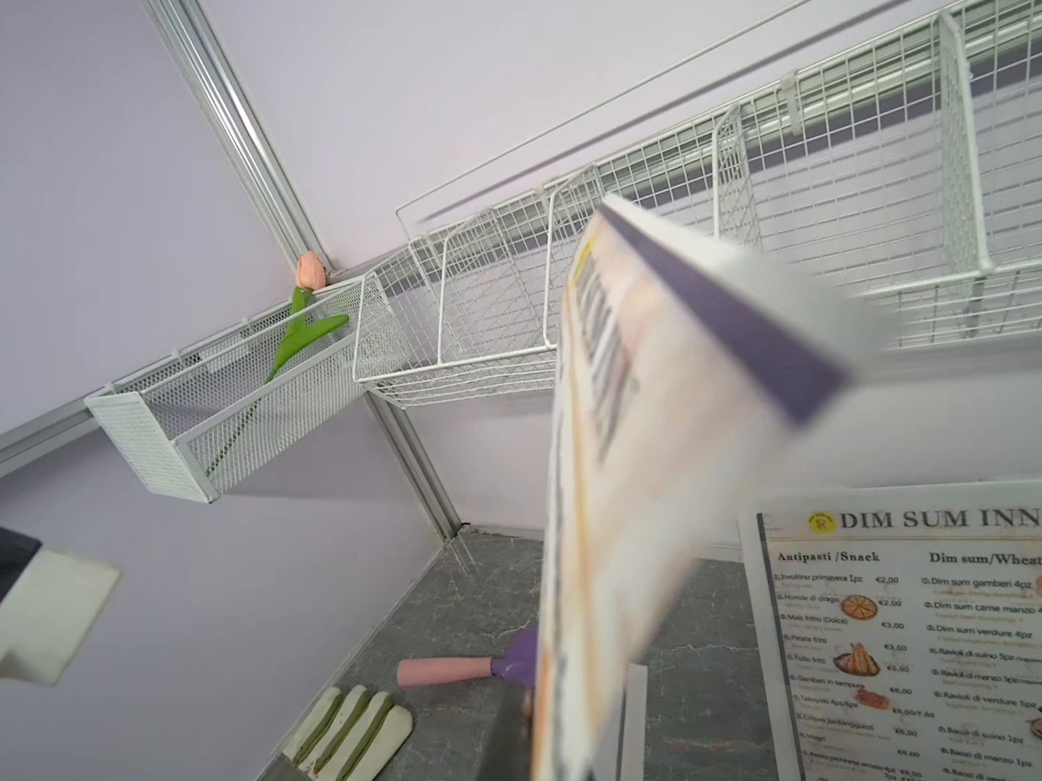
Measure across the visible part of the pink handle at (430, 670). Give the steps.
Physical span ≈ 10.0 cm
Edge pixels: (397, 673), (491, 667)
Span in pixels = √((491 − 397)² + (673 − 667)²) = 94 px
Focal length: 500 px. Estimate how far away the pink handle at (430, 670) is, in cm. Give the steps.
Depth = focal length × physical span / span in pixels = 500 × 10.0 / 94 = 53.2 cm
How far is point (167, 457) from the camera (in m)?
0.425
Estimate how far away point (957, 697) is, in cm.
25.9
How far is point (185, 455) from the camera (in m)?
0.411
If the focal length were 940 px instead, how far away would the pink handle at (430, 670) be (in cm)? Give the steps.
Depth = focal length × physical span / span in pixels = 940 × 10.0 / 94 = 100.0 cm
